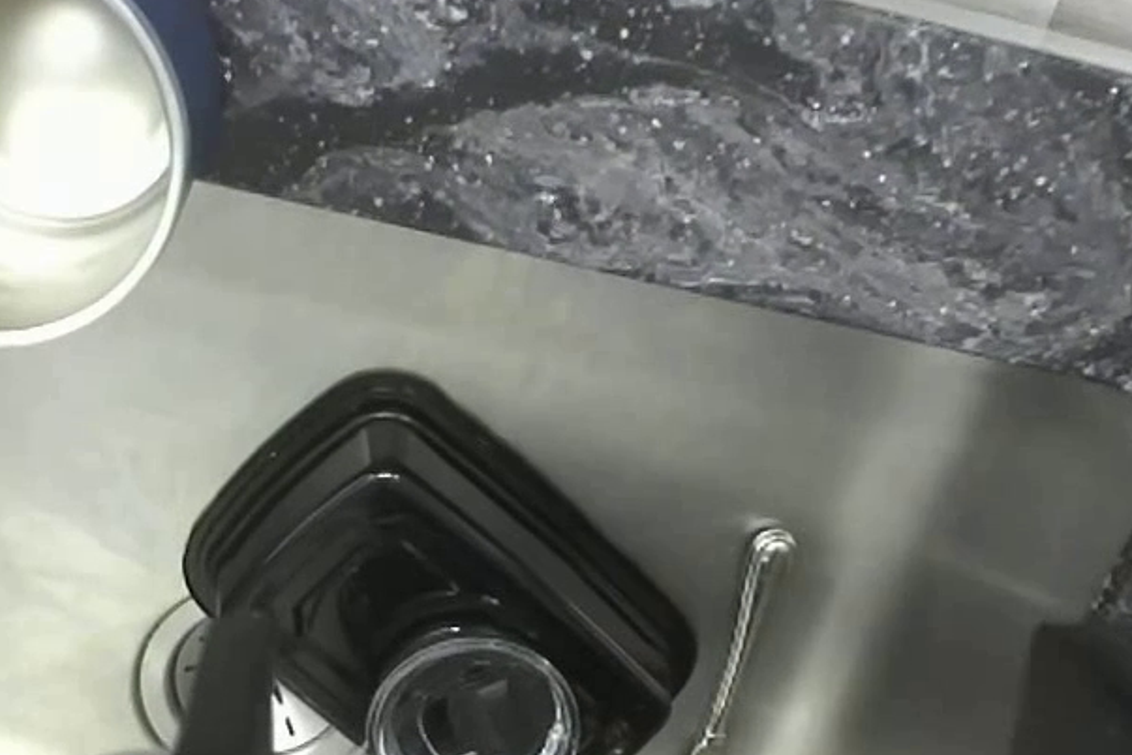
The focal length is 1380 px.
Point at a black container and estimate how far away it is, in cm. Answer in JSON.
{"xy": [387, 532], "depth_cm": 55.6}
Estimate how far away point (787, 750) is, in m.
0.630
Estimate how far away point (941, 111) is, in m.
0.381
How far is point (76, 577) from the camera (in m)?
0.612
